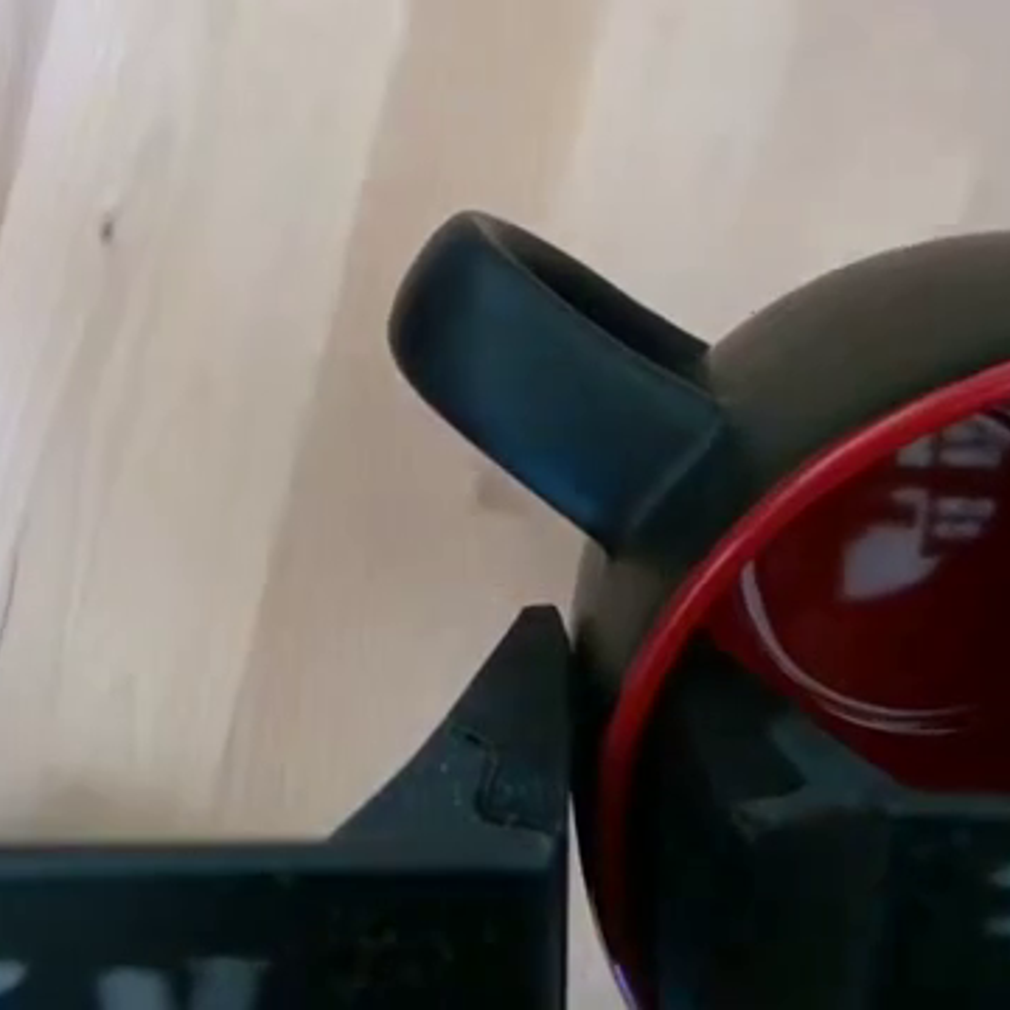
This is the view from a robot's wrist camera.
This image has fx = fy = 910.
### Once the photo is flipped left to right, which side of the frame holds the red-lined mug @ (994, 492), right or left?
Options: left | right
left

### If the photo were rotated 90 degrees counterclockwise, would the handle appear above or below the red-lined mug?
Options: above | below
below

